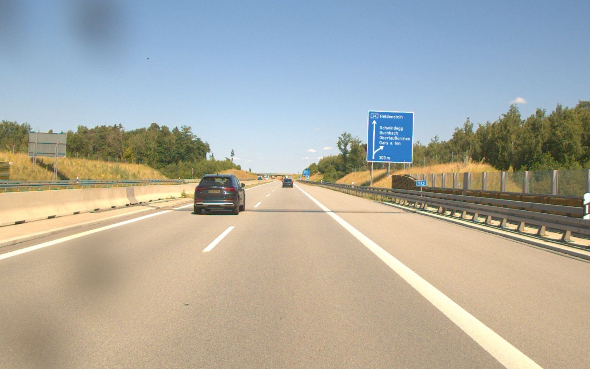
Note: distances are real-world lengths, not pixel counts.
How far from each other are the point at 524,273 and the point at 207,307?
5.43m

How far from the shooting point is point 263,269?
9328 millimetres

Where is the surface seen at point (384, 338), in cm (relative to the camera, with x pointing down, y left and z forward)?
(140, -85, 532)

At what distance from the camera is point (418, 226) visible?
1788 centimetres

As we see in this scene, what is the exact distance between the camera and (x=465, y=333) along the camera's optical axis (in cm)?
563

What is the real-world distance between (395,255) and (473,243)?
321cm

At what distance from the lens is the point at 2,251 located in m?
11.4

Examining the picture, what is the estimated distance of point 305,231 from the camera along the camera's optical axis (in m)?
16.2

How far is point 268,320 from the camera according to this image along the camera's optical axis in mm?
5997

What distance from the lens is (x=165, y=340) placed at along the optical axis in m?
5.24

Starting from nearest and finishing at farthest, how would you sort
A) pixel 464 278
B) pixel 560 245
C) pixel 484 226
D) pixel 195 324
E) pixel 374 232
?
pixel 195 324
pixel 464 278
pixel 560 245
pixel 374 232
pixel 484 226

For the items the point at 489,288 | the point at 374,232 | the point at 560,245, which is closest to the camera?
the point at 489,288

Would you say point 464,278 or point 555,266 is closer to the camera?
point 464,278

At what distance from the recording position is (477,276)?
8.91 m

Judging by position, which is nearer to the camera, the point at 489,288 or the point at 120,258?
the point at 489,288

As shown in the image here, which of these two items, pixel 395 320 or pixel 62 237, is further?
pixel 62 237

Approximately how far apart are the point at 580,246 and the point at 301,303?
830 centimetres

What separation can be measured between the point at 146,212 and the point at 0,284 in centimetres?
1575

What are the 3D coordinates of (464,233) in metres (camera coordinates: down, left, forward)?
(1.32, -4.79, 15.67)

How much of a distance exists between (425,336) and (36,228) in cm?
1196

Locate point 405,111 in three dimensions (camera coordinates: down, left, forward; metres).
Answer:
(-8.08, -12.78, 64.40)

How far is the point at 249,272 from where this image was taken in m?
9.06

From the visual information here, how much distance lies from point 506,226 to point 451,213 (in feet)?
19.2
